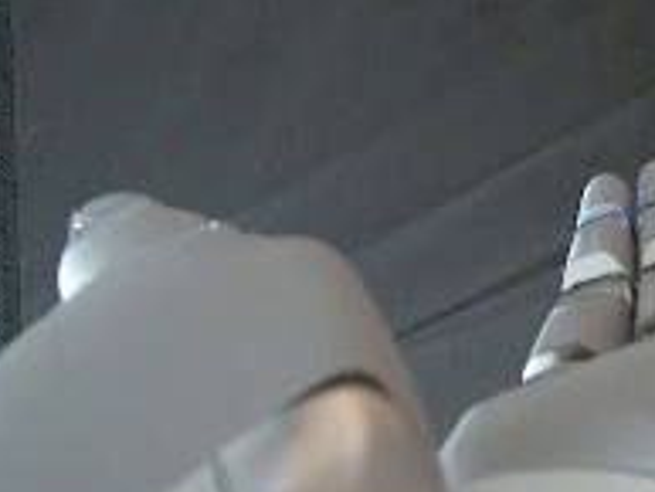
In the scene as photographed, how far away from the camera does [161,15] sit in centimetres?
89.7

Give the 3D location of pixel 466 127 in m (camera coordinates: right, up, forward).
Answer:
(0.123, 0.096, 0.659)

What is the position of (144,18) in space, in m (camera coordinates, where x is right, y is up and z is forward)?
(-0.188, 0.235, 0.910)

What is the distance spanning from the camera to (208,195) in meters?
0.809

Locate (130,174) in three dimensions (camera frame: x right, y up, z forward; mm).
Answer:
(-185, 73, 871)

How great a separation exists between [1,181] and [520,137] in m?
0.607

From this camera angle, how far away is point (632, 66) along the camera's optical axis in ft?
1.893

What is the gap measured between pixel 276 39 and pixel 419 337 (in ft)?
1.074

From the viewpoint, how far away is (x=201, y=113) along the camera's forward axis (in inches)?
32.88

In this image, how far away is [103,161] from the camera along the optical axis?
0.898 m

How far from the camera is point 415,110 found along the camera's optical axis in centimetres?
69.2

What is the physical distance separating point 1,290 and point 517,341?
0.574 meters

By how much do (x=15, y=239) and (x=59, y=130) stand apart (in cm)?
11.3

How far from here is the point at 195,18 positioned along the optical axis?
2.846 feet

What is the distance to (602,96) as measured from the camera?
59.0 centimetres

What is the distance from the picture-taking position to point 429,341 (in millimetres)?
646
